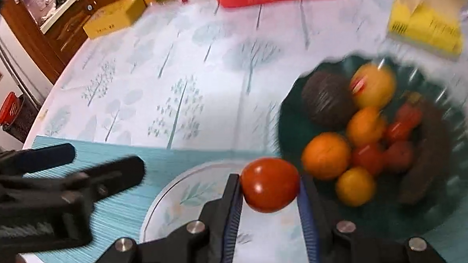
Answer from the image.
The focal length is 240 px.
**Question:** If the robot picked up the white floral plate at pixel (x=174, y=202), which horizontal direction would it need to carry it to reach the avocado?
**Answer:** right

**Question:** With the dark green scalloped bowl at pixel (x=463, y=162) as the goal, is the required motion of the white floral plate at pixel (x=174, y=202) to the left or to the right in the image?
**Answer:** right

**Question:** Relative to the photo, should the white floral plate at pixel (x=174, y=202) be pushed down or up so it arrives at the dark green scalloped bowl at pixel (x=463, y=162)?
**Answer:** up

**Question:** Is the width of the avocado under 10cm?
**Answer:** yes

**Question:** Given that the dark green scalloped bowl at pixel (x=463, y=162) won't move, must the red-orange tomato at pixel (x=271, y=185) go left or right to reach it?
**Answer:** right

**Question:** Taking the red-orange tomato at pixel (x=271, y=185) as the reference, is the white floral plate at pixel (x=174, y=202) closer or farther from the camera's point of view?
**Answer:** farther

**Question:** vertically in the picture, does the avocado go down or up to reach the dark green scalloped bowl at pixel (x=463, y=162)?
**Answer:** down

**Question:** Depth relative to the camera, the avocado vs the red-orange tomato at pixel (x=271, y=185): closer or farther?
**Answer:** farther

